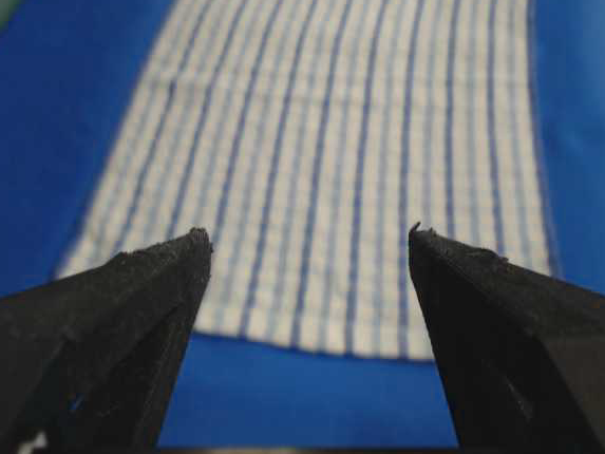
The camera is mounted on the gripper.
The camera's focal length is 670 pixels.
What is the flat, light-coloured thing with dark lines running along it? It is a striped cloth, possibly a towel.
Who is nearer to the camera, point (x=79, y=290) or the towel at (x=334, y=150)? Point (x=79, y=290).
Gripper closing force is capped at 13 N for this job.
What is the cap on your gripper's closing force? 13 N
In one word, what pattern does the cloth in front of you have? Striped
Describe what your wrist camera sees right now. A cream cloth with dark blue stripes lies spread out on a blue surface. Two dark gripper fingers reach in from the lower left and lower right, with nothing held between them. A bit of something green shows in the top left corner.
